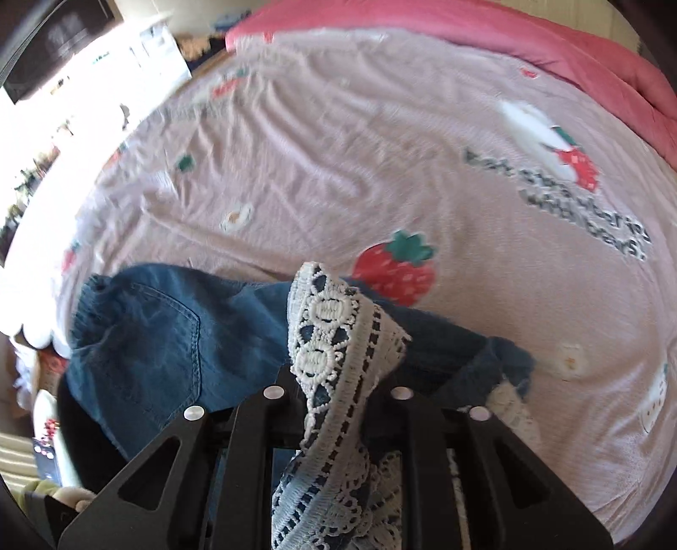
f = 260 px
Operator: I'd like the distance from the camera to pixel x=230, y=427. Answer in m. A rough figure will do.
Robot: 0.07 m
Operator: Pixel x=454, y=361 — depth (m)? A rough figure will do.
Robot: 0.12 m
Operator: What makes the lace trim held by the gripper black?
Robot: The lace trim isn't black; it is white or cream.
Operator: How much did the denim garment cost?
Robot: Can't tell from the photo.
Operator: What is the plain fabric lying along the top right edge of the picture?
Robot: A pink blanket or bed cover.
